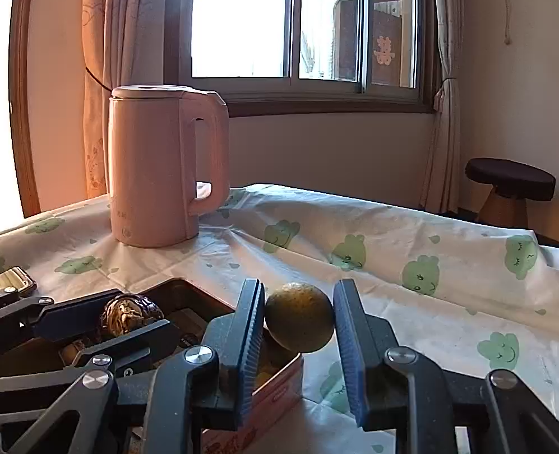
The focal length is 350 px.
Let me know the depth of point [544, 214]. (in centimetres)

186.6 centimetres.

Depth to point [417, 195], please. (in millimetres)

2271 millimetres.

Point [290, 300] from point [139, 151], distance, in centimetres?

36.9 centimetres.

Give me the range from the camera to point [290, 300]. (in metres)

0.120 metres.

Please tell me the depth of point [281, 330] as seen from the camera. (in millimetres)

119 millimetres.

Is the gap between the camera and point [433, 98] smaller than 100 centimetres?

Nope.

